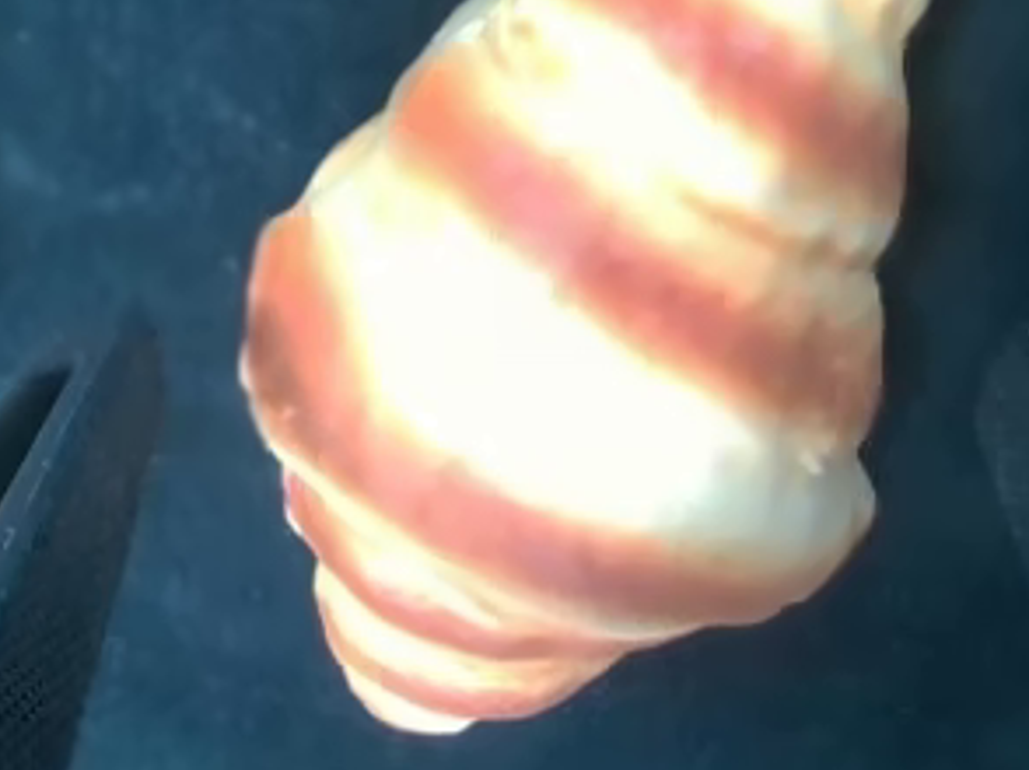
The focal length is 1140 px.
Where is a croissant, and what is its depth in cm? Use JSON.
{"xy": [596, 327], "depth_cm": 11.7}
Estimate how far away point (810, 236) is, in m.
0.121
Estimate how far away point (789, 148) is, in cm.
11.5
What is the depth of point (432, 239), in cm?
12.1
